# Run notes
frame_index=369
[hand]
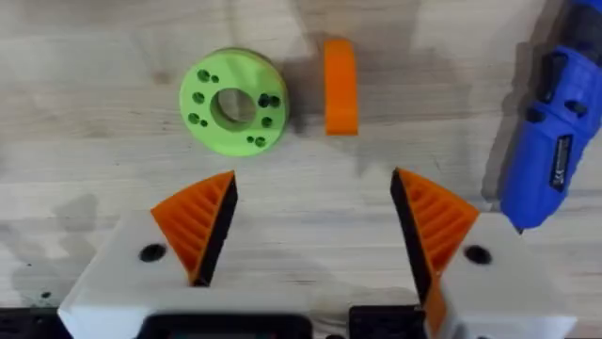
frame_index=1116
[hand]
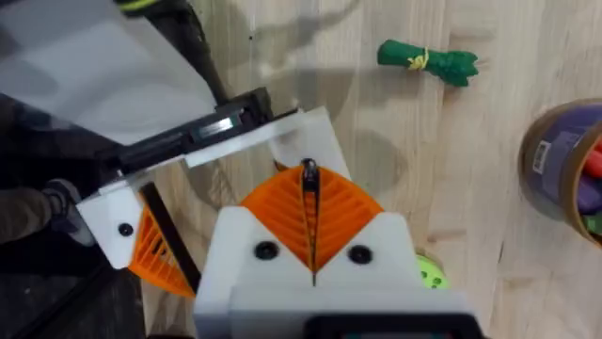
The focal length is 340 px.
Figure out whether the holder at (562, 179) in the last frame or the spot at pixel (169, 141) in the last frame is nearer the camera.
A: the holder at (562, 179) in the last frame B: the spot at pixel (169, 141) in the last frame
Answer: B
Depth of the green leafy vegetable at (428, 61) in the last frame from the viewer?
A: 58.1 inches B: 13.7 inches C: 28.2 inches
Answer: B
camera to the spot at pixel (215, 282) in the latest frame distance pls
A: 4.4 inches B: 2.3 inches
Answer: A
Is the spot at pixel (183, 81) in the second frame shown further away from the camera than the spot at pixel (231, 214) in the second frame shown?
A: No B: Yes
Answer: B
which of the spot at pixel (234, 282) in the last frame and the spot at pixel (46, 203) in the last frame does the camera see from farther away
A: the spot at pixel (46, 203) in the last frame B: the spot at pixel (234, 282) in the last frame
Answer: A
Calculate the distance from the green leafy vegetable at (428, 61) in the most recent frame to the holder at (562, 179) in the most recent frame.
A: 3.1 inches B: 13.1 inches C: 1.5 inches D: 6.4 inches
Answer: D
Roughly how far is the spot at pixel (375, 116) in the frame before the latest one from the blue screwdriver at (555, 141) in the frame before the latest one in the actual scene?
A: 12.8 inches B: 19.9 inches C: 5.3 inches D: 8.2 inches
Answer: C
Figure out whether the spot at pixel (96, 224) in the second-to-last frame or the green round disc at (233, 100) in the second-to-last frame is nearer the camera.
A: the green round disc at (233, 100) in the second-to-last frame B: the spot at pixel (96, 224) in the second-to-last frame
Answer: A
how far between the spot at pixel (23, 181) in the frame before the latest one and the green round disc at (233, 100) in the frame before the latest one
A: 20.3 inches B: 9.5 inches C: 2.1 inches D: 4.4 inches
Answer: B
